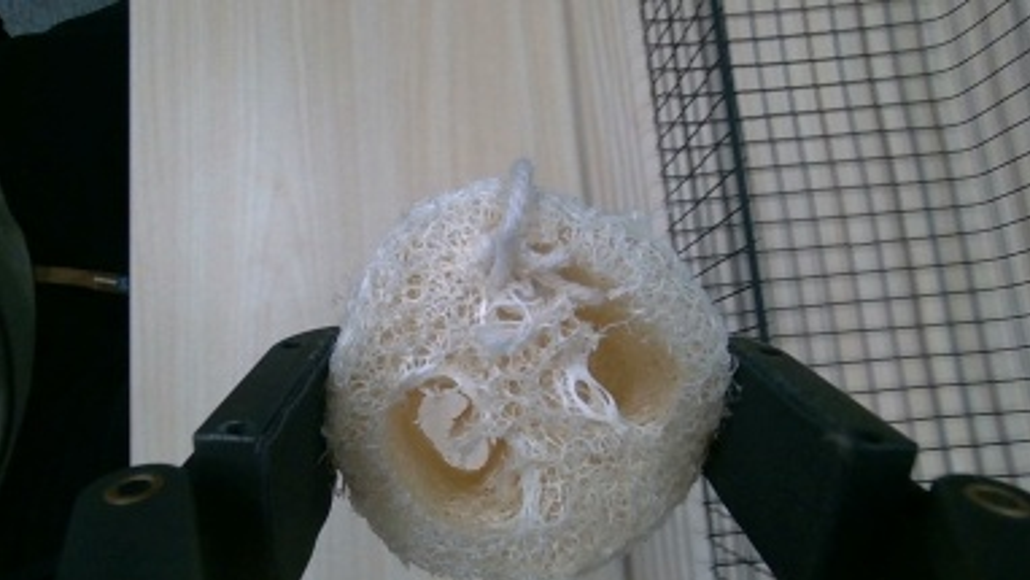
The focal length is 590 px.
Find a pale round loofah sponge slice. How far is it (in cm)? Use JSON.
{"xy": [529, 379], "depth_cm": 7.2}
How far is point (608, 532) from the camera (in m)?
0.074
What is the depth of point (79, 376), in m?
0.348
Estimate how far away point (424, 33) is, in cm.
27.9
